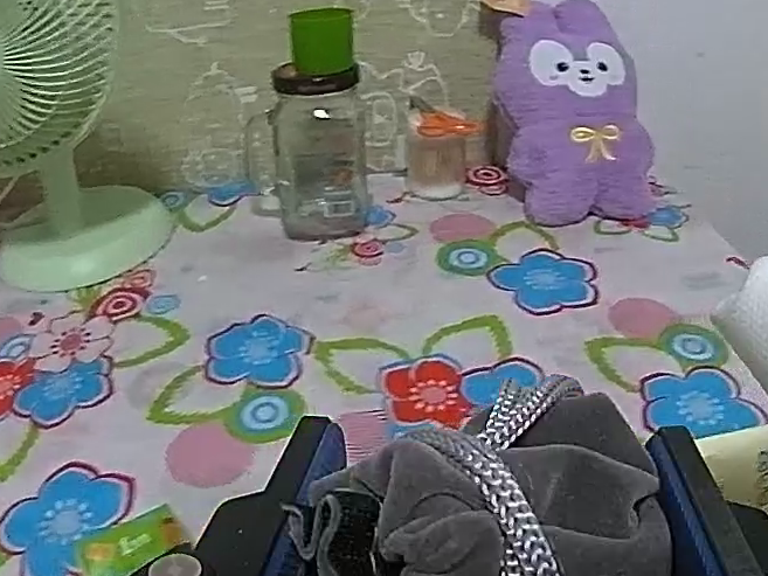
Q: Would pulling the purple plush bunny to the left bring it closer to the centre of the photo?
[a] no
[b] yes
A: b
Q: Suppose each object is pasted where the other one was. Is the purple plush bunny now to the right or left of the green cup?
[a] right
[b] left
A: b
